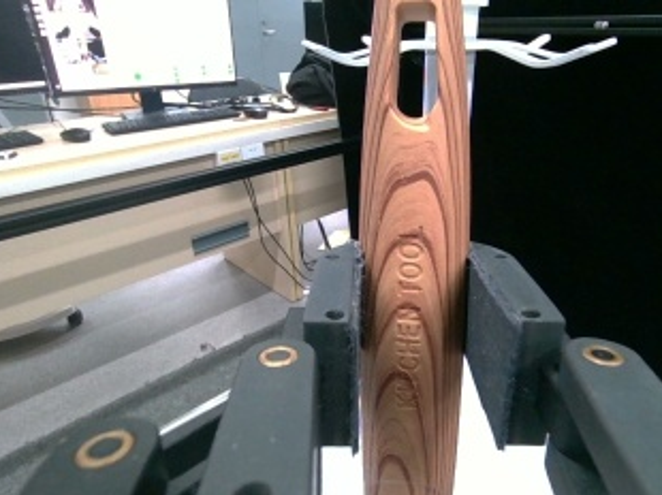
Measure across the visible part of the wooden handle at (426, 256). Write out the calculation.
Real size ≈ 2.1 cm
Opposite edges: (366, 256), (466, 256)
Size in pixels = 466 - 366 = 100 px
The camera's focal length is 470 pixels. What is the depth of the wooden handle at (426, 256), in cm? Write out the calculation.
Distance = focal length × real size / size in pixels = 470 × 2.1 / 100 = 9.9 cm
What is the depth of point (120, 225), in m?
1.347
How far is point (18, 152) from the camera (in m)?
1.229
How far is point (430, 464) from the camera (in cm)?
10.7
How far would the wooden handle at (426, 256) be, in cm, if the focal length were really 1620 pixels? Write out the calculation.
Distance = focal length × real size / size in pixels = 1620 × 2.1 / 100 = 34.0 cm
